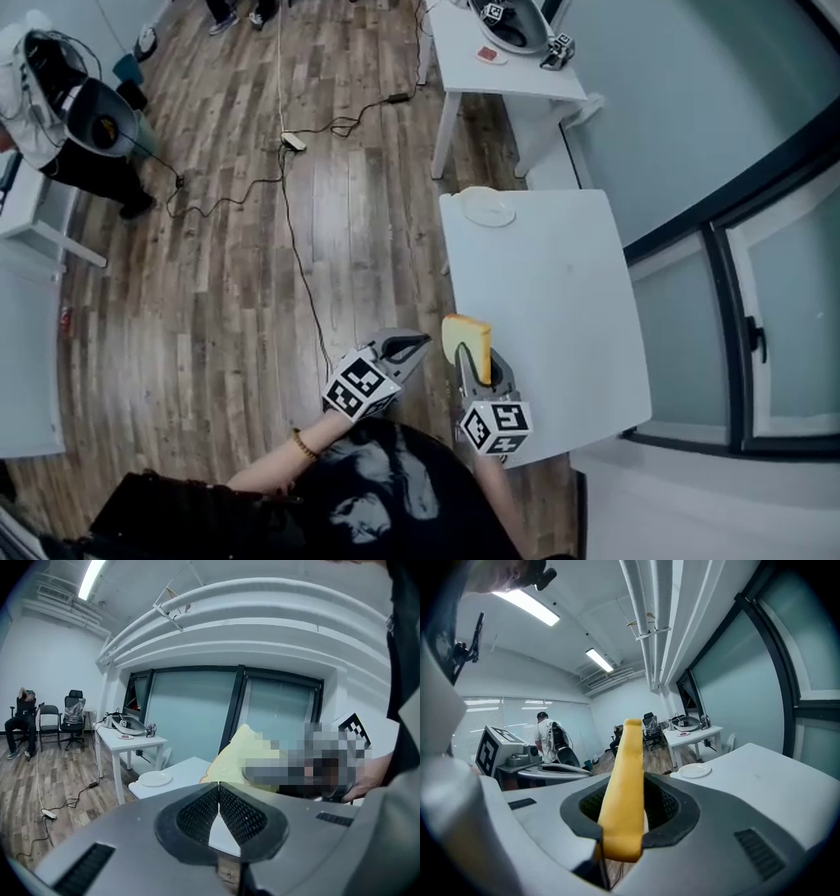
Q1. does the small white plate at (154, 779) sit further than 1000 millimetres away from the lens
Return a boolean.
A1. false

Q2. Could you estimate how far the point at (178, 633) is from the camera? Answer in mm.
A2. 1033 millimetres

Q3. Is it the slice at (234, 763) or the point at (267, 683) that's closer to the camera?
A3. the slice at (234, 763)

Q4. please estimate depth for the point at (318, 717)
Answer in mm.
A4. 782 millimetres

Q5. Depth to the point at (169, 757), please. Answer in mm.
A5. 1676 millimetres

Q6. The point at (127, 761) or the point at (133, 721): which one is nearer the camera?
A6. the point at (133, 721)

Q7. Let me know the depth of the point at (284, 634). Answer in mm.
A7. 644 millimetres

